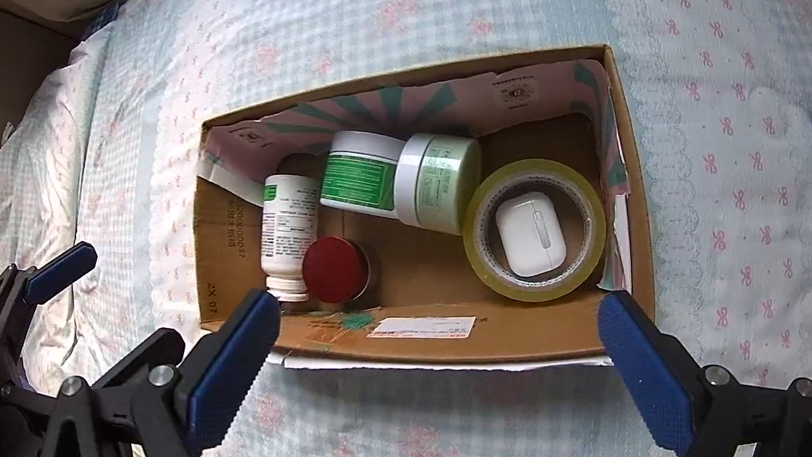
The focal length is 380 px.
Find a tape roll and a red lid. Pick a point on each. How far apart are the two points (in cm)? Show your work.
Tape roll: pixel (491, 192), depth ≈ 25.3 cm
Red lid: pixel (335, 265), depth ≈ 27.7 cm
Offset in the image plane ≈ 12.7 cm
Depth offset = 27.7 - 25.3 = 2.4 cm
Total distance = sqrt(offset in the image plane^2 + depth offset^2) = sqrt(12.7^2 + 2.4^2) = 12.9 cm
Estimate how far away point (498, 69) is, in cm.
21.2
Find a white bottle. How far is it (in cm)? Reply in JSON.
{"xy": [290, 198], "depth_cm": 29.5}
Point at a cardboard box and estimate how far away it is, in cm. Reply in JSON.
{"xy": [427, 276], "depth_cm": 29.3}
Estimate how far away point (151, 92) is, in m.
0.476
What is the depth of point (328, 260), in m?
0.279
